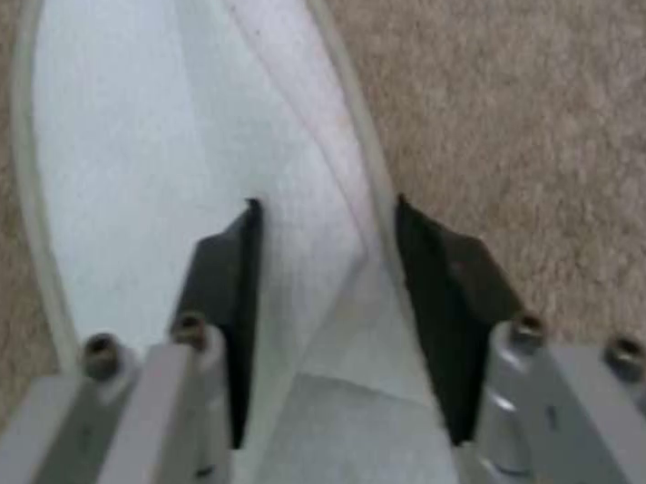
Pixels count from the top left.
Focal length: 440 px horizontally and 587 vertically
> Q: distance between the point at <210, 81> and the point at <537, 389>?
[A] 109 millimeters
[B] 161 millimeters
[A]
> Guess how far the point at <537, 389> is from the lens.
[A] 713 millimeters
[B] 76 millimeters
[C] 339 millimeters
[D] 161 millimeters
[B]
> camera to the point at <239, 34> distance pls
[A] 265 millimeters
[B] 136 millimeters
[B]
> Estimate how far the point at <602, 116> lies from the point at <143, 115> in the physical scene.
[A] 304 millimeters
[B] 73 millimeters
[C] 149 millimeters
[C]
